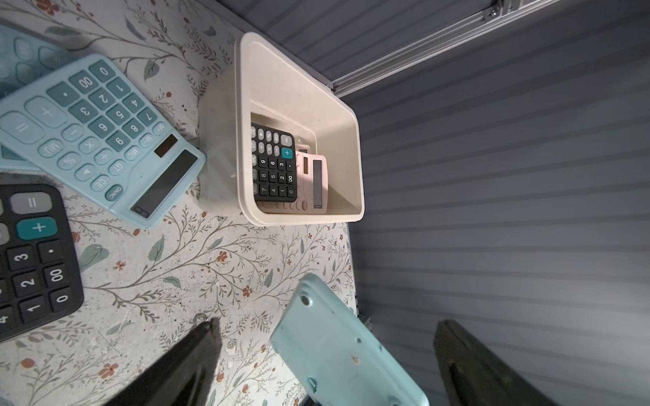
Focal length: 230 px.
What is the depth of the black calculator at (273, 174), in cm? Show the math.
True size ≈ 11.7 cm
Endpoints: (272, 128), (275, 201)
Size in the image = √((275 - 272)² + (201 - 128)²) = 73 px
Distance from the camera = focal length × true size / size in the image = 230 × 11.7 / 73 = 36.9 cm
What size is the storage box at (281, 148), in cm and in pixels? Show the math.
True size ≈ 21.2 cm
Endpoints: (281, 52), (281, 224)
Size in the image = 224 - 52 = 172 px
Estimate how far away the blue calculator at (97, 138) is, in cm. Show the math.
True size ≈ 12.0 cm
Endpoints: (68, 185), (132, 84)
Size in the image = √((132 - 68)² + (185 - 84)²) = 120 px
Distance from the camera = focal length × true size / size in the image = 230 × 12.0 / 120 = 23.0 cm
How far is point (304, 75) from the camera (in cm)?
33.8
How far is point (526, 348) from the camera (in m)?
0.533
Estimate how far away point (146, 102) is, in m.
0.269
